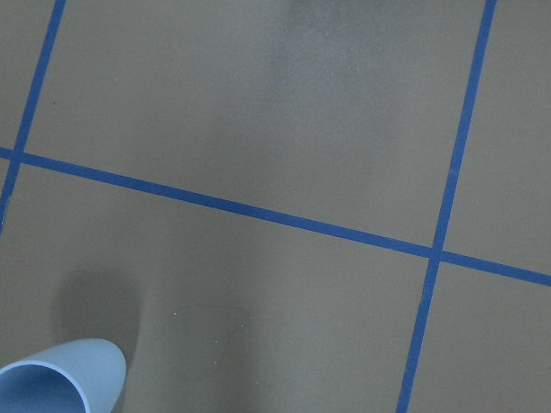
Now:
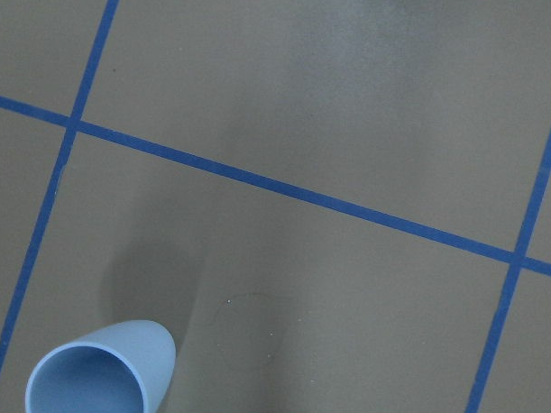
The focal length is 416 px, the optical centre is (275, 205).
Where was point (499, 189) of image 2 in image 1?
[414, 192]
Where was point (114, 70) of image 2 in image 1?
[53, 104]
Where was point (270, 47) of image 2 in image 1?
[199, 75]
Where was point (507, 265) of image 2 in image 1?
[427, 260]
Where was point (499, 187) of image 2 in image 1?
[414, 190]
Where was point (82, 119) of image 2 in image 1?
[25, 151]
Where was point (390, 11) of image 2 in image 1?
[307, 37]
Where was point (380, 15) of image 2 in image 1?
[297, 42]
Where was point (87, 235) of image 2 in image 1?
[35, 261]
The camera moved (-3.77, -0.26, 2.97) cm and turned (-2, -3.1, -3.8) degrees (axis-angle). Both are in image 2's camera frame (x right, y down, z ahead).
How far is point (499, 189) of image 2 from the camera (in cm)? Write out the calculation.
In image 1: (414, 192)
Lens distortion: small
With the camera's turn undone = (414, 192) rotated by (2, 3.1, 3.8) degrees = (441, 187)
Parallax in x = 441 − 499 = -58 px
Pixels from centre = 441 − 275 = 166 px
Depth = (focal length × move right − pixels from centre × move ahead) / parallax = (416 × (-3.77) − 166 × 2.97) / (-58) = (-1568.32 − 493.02) / (-58) = -2061.34 / (-58) = 35.5 cm
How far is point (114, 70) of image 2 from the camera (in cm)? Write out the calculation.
In image 1: (53, 104)
Lens distortion: small
With the camera's turn undone = (53, 104) rotated by (2, 3.1, 3.8) degrees = (87, 78)
Parallax in x = 87 − 114 = -27 px
Pixels from centre = 87 − 275 = -188 px
Depth = (focal length × move right − pixels from centre × move ahead) / parallax = (416 × (-3.77) − (-188) × 2.97) / (-27) = (-1568.32 − (-558.36)) / (-27) = -1009.96 / (-27) = 37.4 cm
